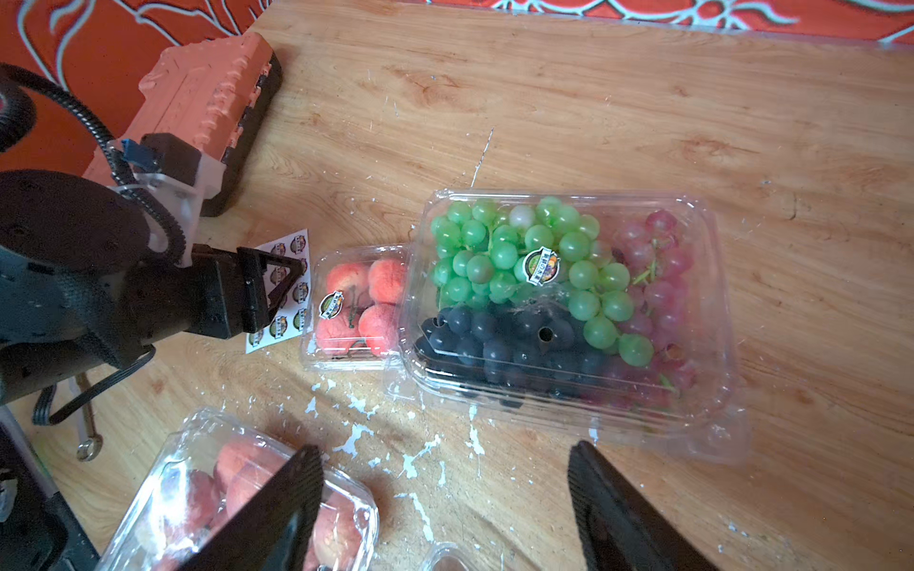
Q1. Is the small metal wrench at a distance of less than 59cm from the tips of the gripper fingers?
A. Yes B. No
A1. A

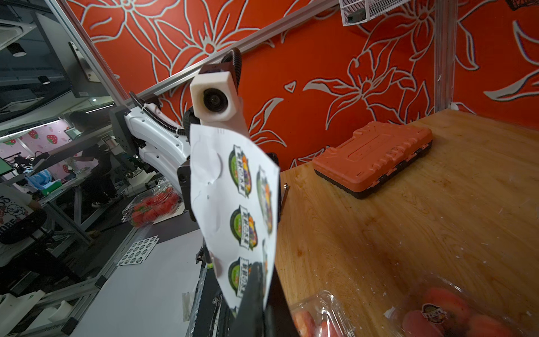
Q2. Is the sticker sheet at (234, 173) at a distance of less than 3.8cm from the tips of the gripper fingers?
A. No B. Yes
A2. A

